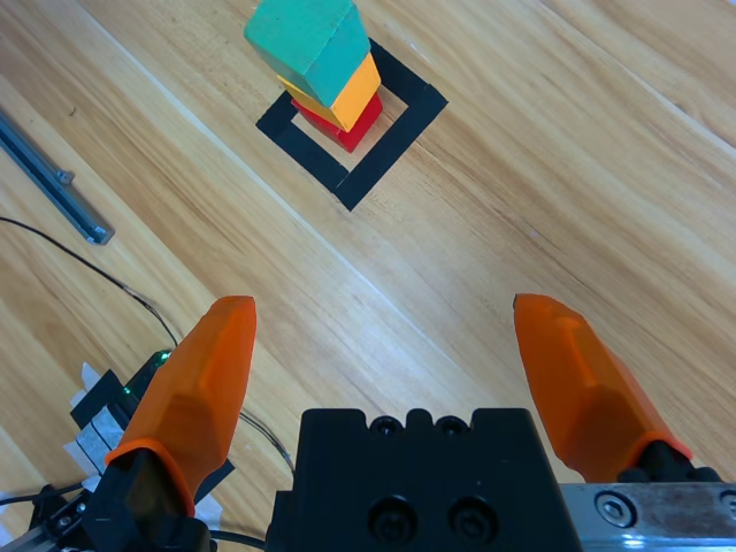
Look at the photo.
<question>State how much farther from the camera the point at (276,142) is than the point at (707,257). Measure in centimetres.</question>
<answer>5.9 cm</answer>
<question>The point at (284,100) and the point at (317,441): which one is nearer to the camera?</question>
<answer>the point at (317,441)</answer>
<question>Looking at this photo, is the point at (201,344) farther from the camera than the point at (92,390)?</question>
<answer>no</answer>
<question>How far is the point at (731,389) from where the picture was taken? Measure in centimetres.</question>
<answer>27.8 cm</answer>
